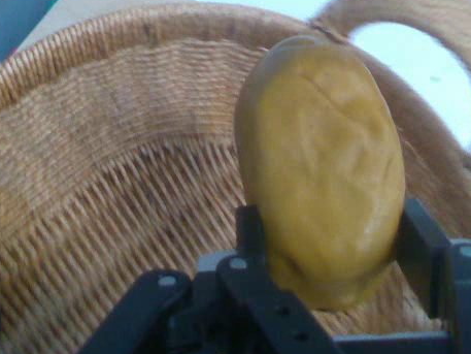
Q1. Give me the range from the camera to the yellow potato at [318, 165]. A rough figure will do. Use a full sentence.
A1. The distance from the camera to the yellow potato at [318, 165] is 16 centimetres.

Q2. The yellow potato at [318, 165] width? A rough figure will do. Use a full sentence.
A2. The real-world width of the yellow potato at [318, 165] is close to 4 centimetres.

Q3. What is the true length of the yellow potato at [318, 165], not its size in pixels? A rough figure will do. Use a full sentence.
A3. The longest side of the yellow potato at [318, 165] is approximately 8 centimetres.

